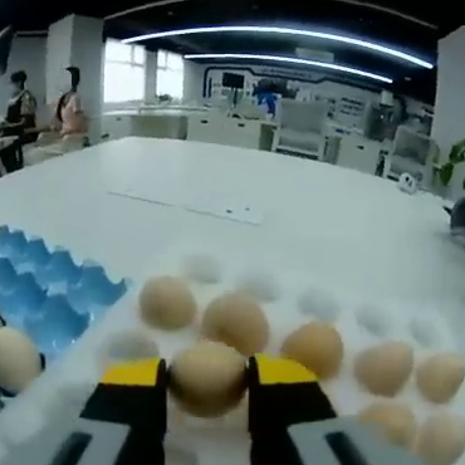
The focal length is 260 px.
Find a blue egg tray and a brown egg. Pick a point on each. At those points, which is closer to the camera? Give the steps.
Blue egg tray: at (49, 295), depth ≈ 17.6 cm
Brown egg: at (234, 319), depth ≈ 15.5 cm
Depths: 15.5 < 17.6
Closer: brown egg
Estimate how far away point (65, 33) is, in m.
2.695
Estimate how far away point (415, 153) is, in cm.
179.7
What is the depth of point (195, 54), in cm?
567.6
